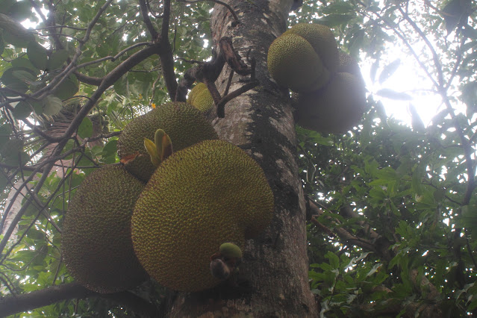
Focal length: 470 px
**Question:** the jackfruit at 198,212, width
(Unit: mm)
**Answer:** 354 millimetres

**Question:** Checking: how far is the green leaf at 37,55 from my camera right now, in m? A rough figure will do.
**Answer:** 1.41 metres

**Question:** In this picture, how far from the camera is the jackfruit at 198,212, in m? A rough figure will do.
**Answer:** 1.03 metres

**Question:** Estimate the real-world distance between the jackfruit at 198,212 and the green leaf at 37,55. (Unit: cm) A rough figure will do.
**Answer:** 77 centimetres

